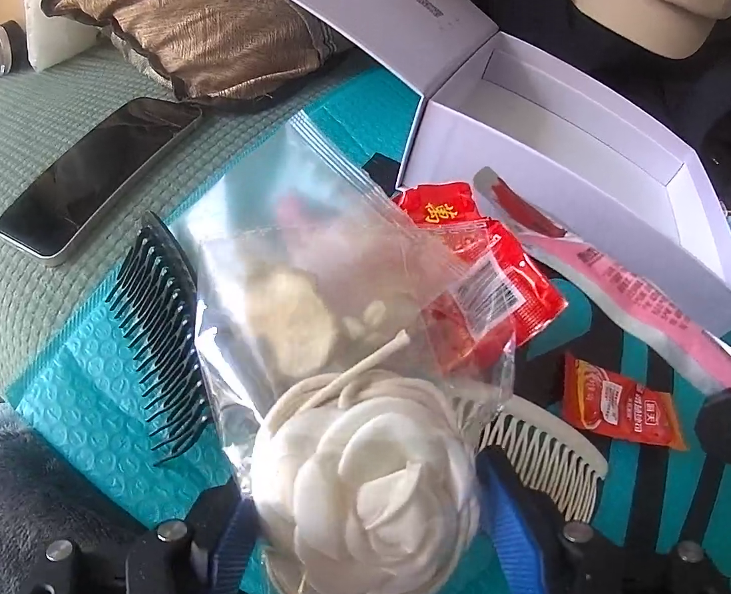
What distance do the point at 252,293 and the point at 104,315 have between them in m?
0.095

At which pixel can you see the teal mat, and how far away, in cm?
(118, 409), 12.9 cm

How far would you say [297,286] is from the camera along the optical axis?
10.1 cm

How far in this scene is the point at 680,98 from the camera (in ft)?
0.953

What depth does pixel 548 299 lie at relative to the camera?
0.125 metres

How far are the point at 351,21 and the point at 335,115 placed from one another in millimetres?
89

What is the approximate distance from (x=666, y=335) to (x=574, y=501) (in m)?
0.094

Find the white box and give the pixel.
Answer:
(584, 176)

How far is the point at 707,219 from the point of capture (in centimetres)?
24.0

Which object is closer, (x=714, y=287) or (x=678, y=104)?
(x=714, y=287)

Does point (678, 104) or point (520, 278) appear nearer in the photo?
point (520, 278)

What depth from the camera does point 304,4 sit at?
0.536ft

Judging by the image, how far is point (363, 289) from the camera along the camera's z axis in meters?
0.103

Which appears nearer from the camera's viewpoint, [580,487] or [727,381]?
[727,381]

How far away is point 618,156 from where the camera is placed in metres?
0.333

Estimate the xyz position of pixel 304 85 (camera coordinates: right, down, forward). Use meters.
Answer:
(-0.048, -0.166, 0.289)

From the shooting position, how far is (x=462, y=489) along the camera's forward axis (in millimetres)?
86

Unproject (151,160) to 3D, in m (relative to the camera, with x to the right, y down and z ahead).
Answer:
(-0.126, -0.084, 0.211)

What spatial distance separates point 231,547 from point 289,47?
32.2 cm
